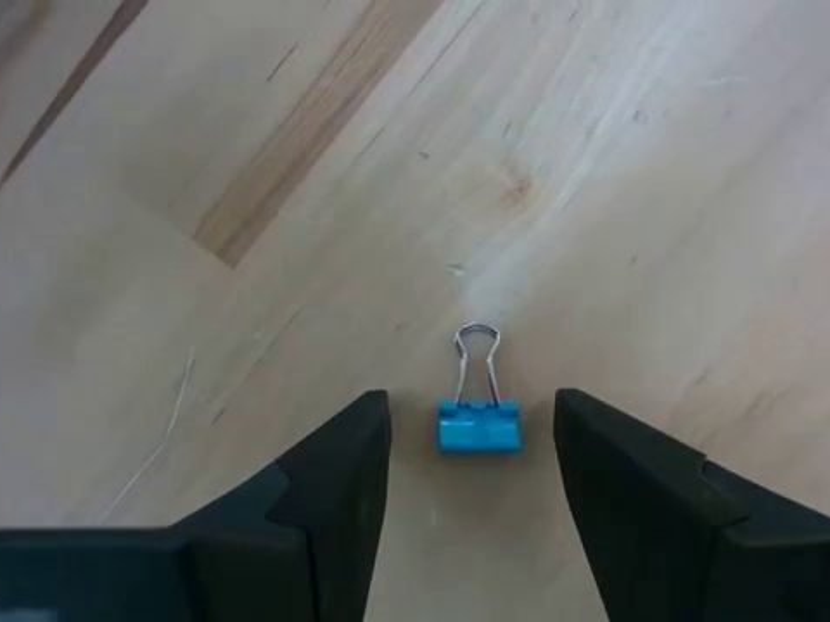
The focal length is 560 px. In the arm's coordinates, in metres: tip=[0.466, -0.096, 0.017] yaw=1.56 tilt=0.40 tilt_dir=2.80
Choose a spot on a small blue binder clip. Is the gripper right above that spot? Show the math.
Small blue binder clip: pixel (476, 425)
Spot straight below the gripper: (469, 412)
Gap right in the image ≈ 0.001 m
Gap up in the image ≈ -0.003 m
Image right, in the arm's axes = (cos(yaw), sin(yaw)) = (cos(1.56), sin(1.56)) = (0.011, 1.000)
Image up, in the arm's axes = (-sin(yaw), cos(yaw)) = (-1.000, 0.011)
Move = gap right × image right + gap up × image up = 0.001 × (0.011, 1.000) + (-0.003) × (-1.000, 0.011) = (0.003, 0.001) m
New position = tip + move = (0.466, -0.096) + (0.003, 0.001) = (0.469, -0.095) m
Length of the move = √(0.003² + 0.001²) = 0.003 m
Lined up (within 0.02 m)? 0.003 < 0.02, so yes
